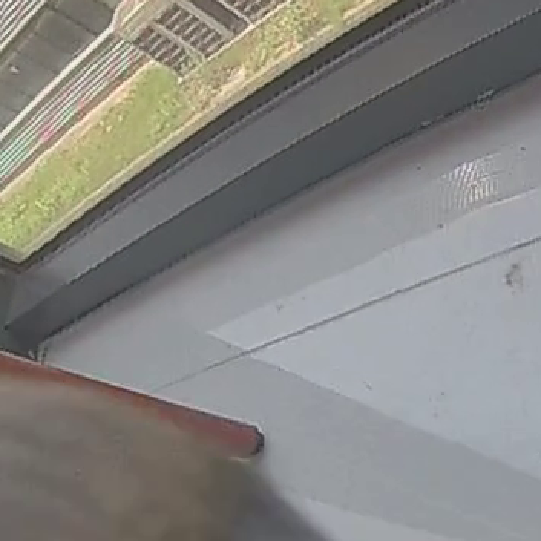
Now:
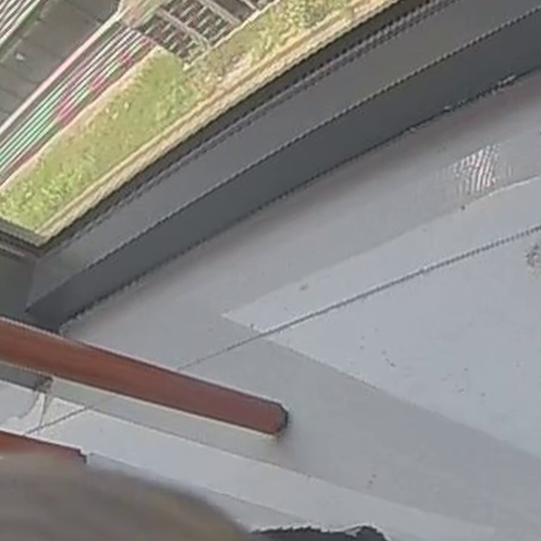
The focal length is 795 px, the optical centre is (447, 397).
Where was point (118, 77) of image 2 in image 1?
[111, 90]
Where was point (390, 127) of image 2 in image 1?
[371, 143]
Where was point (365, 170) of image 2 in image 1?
[347, 187]
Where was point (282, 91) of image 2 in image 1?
[264, 106]
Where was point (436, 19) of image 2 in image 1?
[417, 32]
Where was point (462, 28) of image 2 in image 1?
[443, 41]
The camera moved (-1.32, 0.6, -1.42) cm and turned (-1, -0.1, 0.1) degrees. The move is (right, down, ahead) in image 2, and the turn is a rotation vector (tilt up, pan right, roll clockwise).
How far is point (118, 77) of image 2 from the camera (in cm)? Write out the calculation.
Same point in image 1: (111, 90)
Lens distortion: too large to triangulate
Estimated depth ≈ 69.0 cm
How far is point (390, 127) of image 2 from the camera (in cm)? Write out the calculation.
Same point in image 1: (371, 143)
Lens distortion: too large to triangulate
Estimated depth ≈ 64.4 cm
